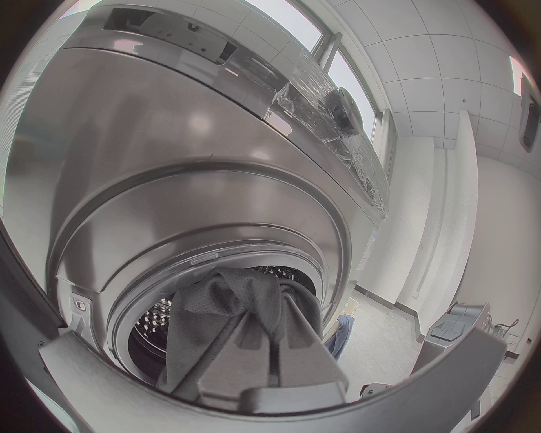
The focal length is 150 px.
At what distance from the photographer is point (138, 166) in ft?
0.210

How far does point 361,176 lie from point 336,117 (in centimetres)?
9.5

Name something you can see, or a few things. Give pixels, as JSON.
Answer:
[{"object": "dark grey garment", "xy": [226, 305]}]

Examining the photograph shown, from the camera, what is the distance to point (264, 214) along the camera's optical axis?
13.4 centimetres

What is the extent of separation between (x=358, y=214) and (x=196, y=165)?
0.757ft

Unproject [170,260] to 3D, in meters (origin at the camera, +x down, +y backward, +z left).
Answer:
(0.033, -0.095, 0.074)

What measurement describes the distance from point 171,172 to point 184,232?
44 millimetres

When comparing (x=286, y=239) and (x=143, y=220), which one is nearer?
(x=143, y=220)

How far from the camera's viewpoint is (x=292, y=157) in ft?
0.392

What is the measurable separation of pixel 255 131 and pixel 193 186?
5.8cm

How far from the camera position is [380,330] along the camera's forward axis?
3.119 feet

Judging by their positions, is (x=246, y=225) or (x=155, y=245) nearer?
(x=155, y=245)

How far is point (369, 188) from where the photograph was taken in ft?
0.672

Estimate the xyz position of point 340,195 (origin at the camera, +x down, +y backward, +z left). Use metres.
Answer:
(-0.026, -0.172, -0.089)

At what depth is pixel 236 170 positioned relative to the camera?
106 mm

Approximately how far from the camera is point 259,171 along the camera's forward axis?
0.374 feet

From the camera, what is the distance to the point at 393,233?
171.1cm

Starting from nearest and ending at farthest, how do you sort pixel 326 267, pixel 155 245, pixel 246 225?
pixel 155 245, pixel 246 225, pixel 326 267
